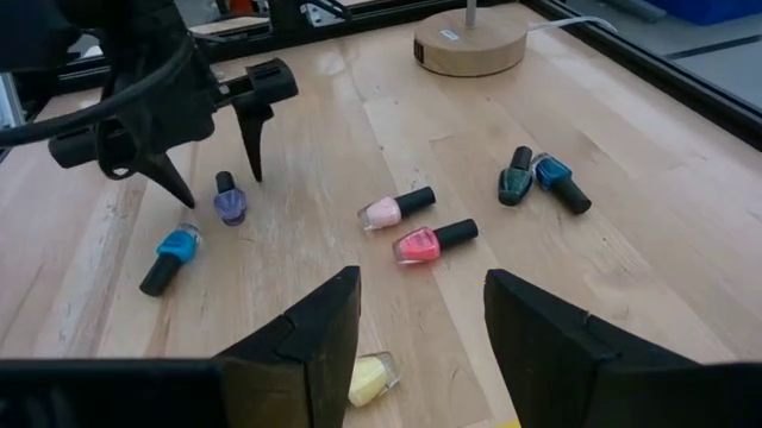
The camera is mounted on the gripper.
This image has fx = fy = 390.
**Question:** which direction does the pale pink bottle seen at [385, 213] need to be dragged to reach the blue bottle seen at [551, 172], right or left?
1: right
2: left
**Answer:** 1: right

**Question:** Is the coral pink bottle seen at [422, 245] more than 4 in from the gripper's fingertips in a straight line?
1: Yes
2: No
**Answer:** 1: Yes

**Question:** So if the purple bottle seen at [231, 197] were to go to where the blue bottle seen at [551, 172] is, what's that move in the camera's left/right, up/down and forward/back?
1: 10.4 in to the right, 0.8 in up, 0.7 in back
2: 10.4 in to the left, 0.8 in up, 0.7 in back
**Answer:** 1: 10.4 in to the right, 0.8 in up, 0.7 in back

